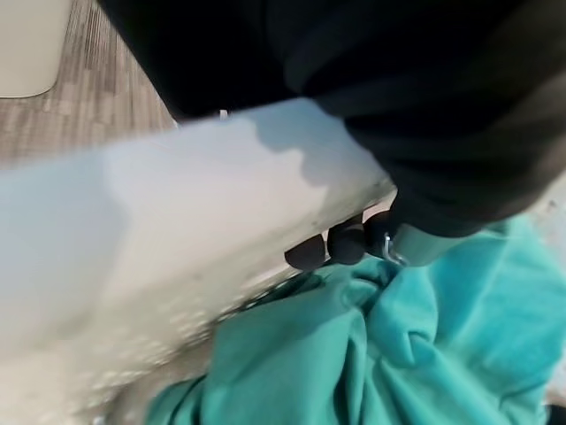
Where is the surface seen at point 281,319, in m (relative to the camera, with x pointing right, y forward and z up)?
(-0.004, 0.138, -0.045)

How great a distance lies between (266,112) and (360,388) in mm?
123

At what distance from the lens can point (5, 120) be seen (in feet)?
1.991

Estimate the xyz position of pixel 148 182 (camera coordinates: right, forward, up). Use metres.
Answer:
(-0.027, 0.052, 0.009)

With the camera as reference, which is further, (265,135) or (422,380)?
(422,380)

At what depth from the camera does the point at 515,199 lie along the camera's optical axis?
0.213ft

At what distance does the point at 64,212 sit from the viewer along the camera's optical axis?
0.155 feet

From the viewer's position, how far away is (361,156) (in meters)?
0.072

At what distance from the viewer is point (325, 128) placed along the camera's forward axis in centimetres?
6.7

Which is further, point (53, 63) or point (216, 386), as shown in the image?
point (53, 63)

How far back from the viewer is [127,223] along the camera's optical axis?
5.2cm

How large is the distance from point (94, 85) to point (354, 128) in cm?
98.2

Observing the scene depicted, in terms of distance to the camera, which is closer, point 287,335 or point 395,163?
point 395,163

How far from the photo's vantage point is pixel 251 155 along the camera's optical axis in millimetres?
60

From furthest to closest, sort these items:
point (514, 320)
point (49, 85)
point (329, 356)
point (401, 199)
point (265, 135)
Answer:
point (49, 85) → point (514, 320) → point (329, 356) → point (401, 199) → point (265, 135)

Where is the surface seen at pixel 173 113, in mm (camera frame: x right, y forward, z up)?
(-37, 89, 37)

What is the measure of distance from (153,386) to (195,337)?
0.038 meters

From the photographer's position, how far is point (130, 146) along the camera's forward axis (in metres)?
0.051

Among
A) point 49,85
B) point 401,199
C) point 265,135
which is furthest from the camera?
point 49,85

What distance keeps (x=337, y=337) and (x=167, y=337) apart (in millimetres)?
73

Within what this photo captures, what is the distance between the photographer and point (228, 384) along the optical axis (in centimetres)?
12.7

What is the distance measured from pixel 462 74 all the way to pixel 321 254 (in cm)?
7.6

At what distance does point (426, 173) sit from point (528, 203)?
0.029 metres
